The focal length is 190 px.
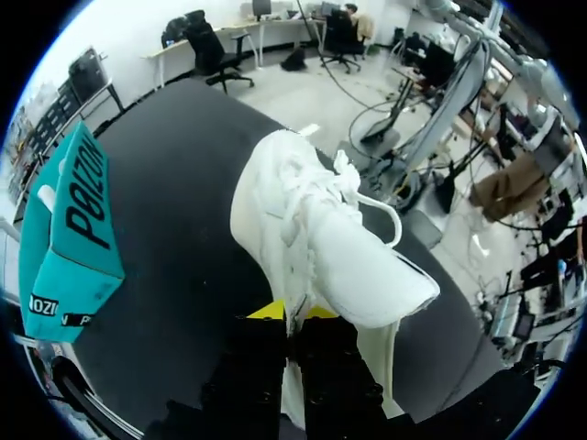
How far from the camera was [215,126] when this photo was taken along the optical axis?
0.35 metres

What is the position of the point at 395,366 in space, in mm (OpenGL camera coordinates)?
(145, -202, -193)

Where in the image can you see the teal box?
[78,230]

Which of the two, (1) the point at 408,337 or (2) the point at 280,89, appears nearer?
(1) the point at 408,337

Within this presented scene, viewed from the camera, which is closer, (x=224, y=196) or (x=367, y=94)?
(x=224, y=196)

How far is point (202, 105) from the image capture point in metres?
0.39

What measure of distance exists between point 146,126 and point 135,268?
394 millimetres

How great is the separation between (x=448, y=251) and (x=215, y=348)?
1.54 m

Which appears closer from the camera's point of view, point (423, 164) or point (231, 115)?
point (231, 115)

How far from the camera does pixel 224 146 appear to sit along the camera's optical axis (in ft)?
1.08

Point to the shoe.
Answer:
(312, 230)

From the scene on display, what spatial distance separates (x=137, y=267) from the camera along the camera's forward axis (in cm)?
22.6

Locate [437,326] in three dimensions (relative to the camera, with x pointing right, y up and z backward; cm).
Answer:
(22.9, -16.4, -21.6)

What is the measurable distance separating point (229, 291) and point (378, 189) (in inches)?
42.16

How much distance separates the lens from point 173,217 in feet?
0.87

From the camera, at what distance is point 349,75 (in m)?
2.11

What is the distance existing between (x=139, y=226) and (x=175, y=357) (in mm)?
218

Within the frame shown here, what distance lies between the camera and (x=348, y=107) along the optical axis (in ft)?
5.55

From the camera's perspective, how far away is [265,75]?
192.3cm
